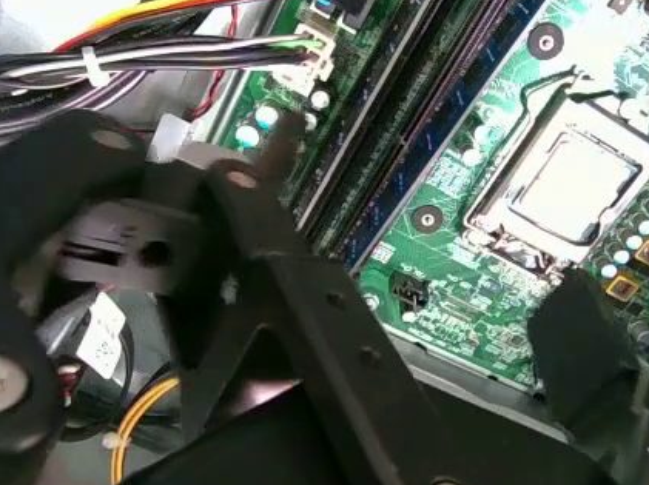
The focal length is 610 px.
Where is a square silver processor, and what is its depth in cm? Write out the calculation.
Position in the image: (574, 167)
Edges: (527, 244), (608, 114)
Size in pixels = sqrt((608 - 527)**2 + (244 - 114)**2) = 153 px
True size ~ 5.4 cm
Distance from the camera = focal length * true size / size in pixels = 610 * 5.4 / 153 = 21.5 cm
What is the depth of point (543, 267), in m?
0.239
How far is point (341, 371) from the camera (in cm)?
7.6
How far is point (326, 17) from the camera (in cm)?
18.5
